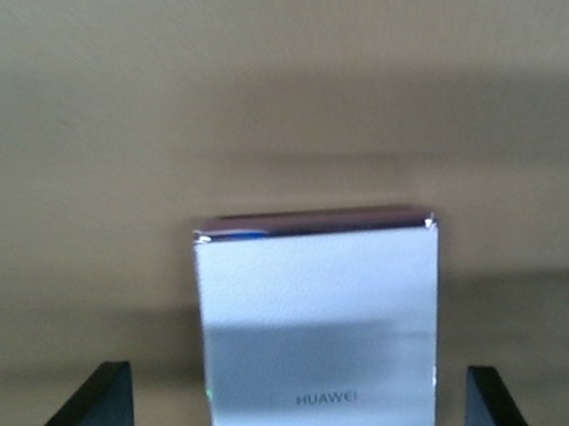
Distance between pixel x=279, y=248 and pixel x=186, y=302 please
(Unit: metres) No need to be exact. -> 0.04 metres
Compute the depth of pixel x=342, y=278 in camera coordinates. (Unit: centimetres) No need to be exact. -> 19 centimetres
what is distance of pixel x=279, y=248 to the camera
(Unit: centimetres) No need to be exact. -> 18 centimetres
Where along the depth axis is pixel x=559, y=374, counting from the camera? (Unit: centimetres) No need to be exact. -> 21 centimetres
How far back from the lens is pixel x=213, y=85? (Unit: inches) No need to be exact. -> 7 inches
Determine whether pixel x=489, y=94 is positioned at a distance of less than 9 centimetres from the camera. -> no
